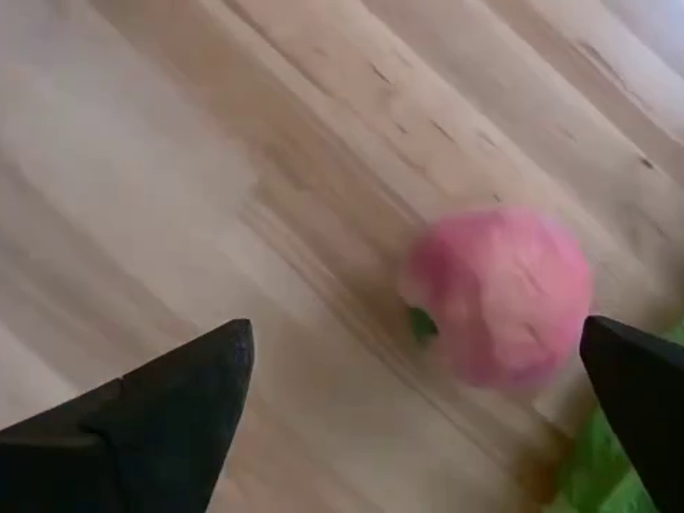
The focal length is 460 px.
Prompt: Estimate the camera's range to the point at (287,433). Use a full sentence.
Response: The distance between the lens and the point at (287,433) is 21.4 centimetres.

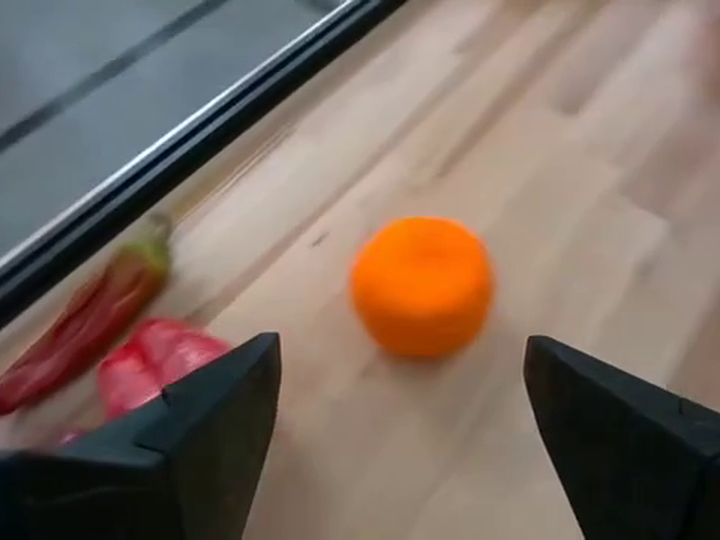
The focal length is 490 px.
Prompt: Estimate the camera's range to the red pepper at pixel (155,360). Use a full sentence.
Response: The distance between the lens and the red pepper at pixel (155,360) is 24.2 centimetres.

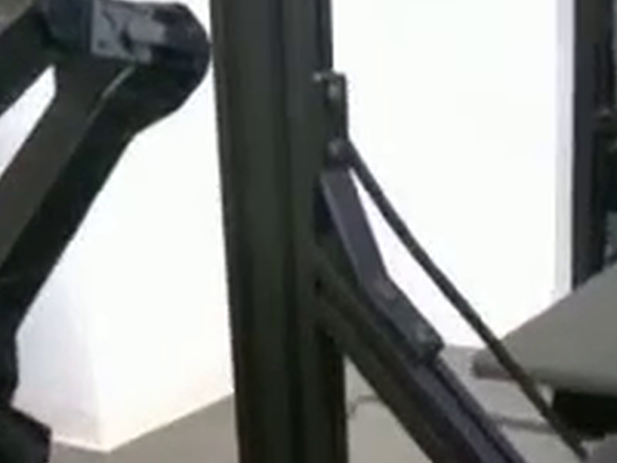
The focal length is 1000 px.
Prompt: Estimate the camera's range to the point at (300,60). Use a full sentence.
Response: The distance between the lens and the point at (300,60) is 37.0 centimetres.

